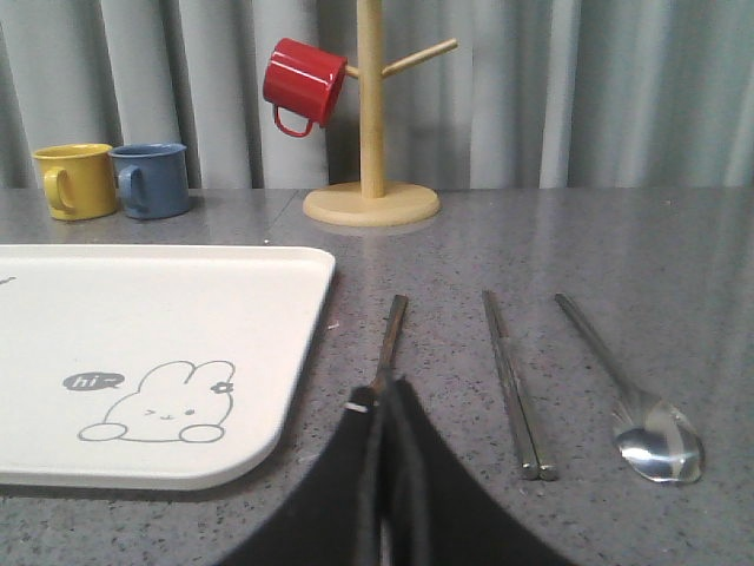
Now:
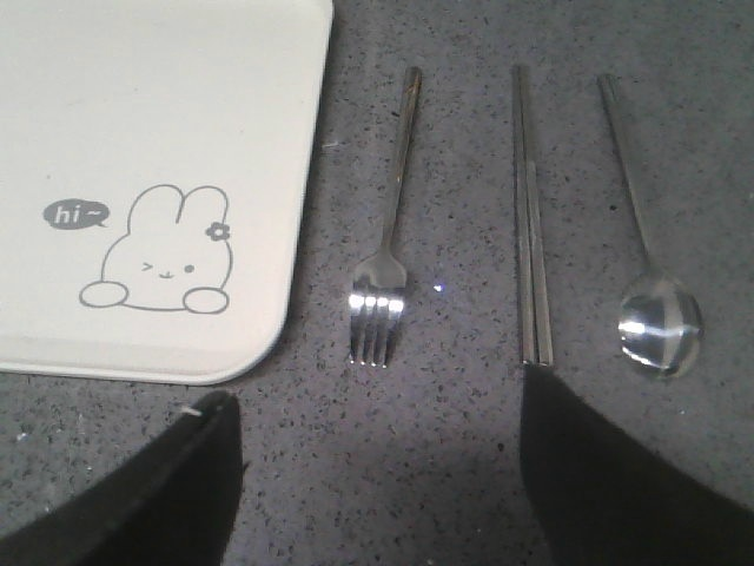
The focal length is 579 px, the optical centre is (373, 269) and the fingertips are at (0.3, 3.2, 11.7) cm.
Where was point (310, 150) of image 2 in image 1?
[311, 336]
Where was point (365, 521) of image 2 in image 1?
out of view
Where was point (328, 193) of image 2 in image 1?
[326, 364]
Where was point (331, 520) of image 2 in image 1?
out of view
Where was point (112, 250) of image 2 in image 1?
[119, 403]
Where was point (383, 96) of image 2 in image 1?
[376, 310]
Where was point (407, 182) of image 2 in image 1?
[398, 355]
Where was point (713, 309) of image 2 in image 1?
[707, 431]
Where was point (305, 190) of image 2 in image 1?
[305, 358]
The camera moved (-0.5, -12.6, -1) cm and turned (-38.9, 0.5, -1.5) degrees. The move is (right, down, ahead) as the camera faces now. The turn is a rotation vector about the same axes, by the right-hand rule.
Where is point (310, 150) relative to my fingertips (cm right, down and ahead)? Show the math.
In image 1: (311, 336)
Lens distortion: small
Without the rotation = (311, 336) rotated by (38.9, -0.5, 1.5) degrees = (298, -99)
Parallax in y = -99 - 150 = -249 px
Pixels from centre = -99 - 269 = -368 px
Depth = (focal length * move down - pixels from centre * move ahead) / parallax = (579 * (-12.6) - (-368) * (-1)) / (-249) = (-7295.4 - 368) / (-249) = -7663.4 / (-249) = 30.8 cm
Right of the camera = (x - centre x) * depth / focal length = (310 - 373) * 30.8 / 579 = -3.4 cm
Down from the camera = (y - centre y) * depth / focal length = (150 - 269) * 30.8 / 579 = -6.3 cm
From the fingertips = (right, down, depth) - fingertips = (-3.4, -6.3, 30.8) - (0.3, 3.2, 11.7) = (-3.7, -9.5, 19.1) cm
If I closed now, would that point be between the fingertips? no
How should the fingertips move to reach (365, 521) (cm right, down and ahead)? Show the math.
In image 1: out of view, so can't triangulate
Depth ≈ 22.2 cm
Right of the camera = (x - centre x) * depth / focal length = (365 - 373) * 22.2 / 579 = -0.3 cm
Down from the camera = (y - centre y) * depth / focal length = (521 - 269) * 22.2 / 579 = 9.7 cm
From the fingertips = (right, down, depth) - fingertips = (-0.3, 9.7, 22.2) - (0.3, 3.2, 11.7) = (-0.6, 6.5, 10.5) cm
If I closed now, would that point be between the fingertips? no
